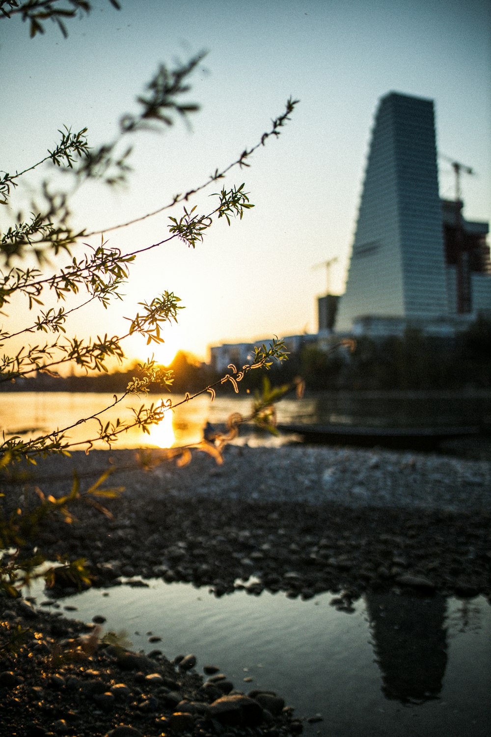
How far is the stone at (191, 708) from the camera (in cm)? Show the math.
Endpoints: (176, 705), (207, 710)
Actual size ~ 33.1 cm
Size in the image = sqrt((207 - 176)**2 + (710 - 705)**2) = 31 px
Focal length ~ 530 px
Distance = focal length * actual size / size in the image = 530 * 33.1 / 31 = 565.9 cm
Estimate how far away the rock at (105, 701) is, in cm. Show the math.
Endpoints: (92, 698), (115, 698)
Actual size ~ 23.0 cm
Size in the image = 115 - 92 = 23 px
Distance = focal length * actual size / size in the image = 530 * 23.0 / 23 = 530.0 cm
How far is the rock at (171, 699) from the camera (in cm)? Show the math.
Endpoints: (164, 703), (181, 695)
Actual size ~ 20.2 cm
Size in the image = sqrt((181 - 164)**2 + (703 - 695)**2) = 19 px
Distance = focal length * actual size / size in the image = 530 * 20.2 / 19 = 563.5 cm
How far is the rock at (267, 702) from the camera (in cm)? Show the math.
Endpoints: (257, 693), (283, 710)
Actual size ~ 34.4 cm
Size in the image = sqrt((283 - 257)**2 + (710 - 693)**2) = 31 px
Distance = focal length * actual size / size in the image = 530 * 34.4 / 31 = 588.1 cm
